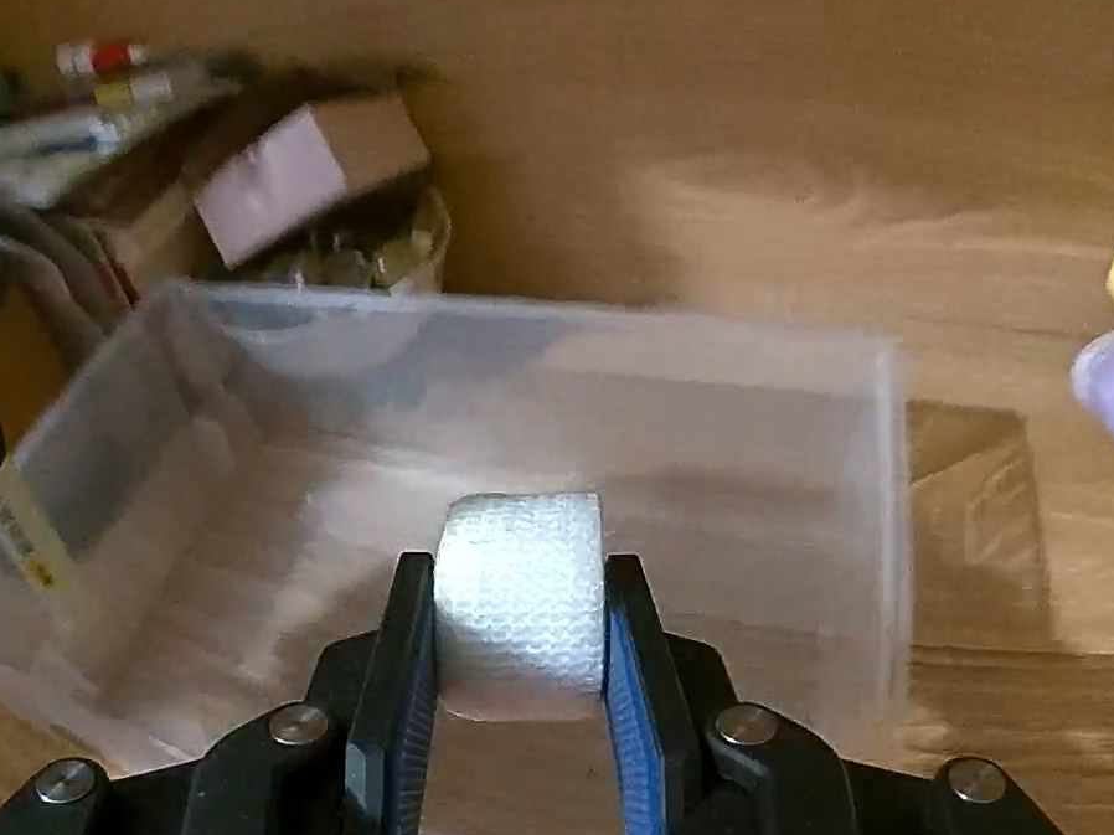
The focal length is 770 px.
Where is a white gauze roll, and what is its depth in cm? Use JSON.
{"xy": [515, 589], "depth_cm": 10.9}
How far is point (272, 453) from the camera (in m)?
0.31
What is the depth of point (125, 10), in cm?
31.7
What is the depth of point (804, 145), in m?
0.27
